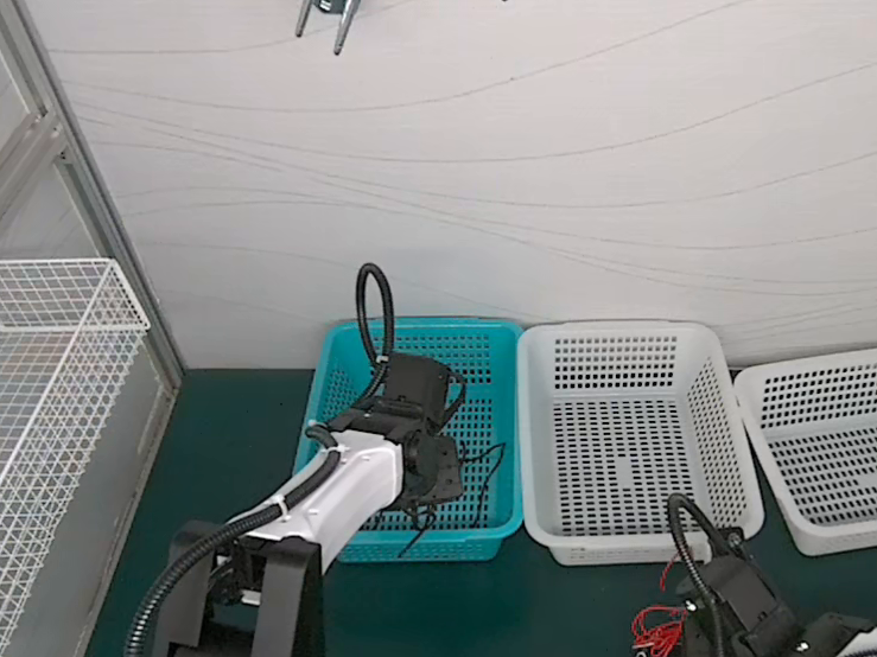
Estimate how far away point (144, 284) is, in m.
1.14
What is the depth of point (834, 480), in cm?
103.9
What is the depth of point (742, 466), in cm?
101.9
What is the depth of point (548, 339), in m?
1.15
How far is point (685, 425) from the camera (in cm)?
117.8
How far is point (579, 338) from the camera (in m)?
1.16
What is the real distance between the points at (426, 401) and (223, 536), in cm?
32.3
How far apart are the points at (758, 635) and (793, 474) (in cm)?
38.5
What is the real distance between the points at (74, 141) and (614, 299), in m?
0.67
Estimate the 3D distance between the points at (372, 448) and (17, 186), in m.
0.51
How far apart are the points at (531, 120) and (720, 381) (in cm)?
39.8
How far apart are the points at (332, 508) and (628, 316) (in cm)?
68.0
